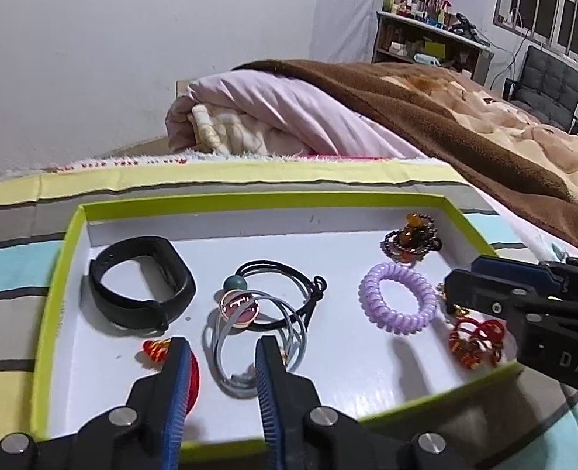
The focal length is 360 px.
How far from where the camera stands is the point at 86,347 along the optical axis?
0.503 ft

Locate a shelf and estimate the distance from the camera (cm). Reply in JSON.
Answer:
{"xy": [430, 40], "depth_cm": 200.7}

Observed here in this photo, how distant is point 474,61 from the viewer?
1795 mm

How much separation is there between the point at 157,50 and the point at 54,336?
4.020 ft

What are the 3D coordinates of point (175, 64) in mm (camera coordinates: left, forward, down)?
(389, 1165, -634)

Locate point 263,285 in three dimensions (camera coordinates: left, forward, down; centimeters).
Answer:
(1.5, 21.2, 3.0)

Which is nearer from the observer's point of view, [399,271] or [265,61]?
[399,271]

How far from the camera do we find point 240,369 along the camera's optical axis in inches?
6.53

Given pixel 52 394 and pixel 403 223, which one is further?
pixel 403 223

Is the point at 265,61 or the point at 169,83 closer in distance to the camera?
the point at 265,61

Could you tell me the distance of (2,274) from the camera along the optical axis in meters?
0.175

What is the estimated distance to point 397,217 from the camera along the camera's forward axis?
27.7cm

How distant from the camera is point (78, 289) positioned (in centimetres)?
17.2

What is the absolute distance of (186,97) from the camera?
1.944 ft

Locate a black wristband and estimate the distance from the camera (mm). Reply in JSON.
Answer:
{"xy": [141, 288], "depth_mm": 192}

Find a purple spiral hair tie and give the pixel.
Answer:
[398,297]

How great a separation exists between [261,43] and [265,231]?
1.449m

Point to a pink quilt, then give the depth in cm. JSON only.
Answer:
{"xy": [272, 116], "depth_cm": 53.7}

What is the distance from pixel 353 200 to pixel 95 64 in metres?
1.071

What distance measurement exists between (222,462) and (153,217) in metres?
0.151

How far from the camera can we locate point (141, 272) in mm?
201
